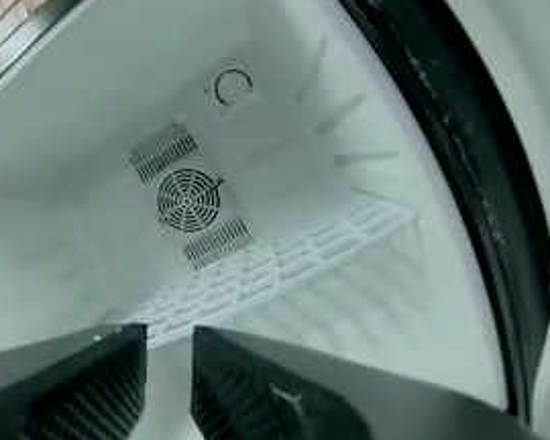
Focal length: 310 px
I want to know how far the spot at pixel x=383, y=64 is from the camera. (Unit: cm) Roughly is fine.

About 15 cm

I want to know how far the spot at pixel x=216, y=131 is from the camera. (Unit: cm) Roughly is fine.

About 36 cm

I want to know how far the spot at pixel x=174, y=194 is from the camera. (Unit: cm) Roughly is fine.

About 37 cm

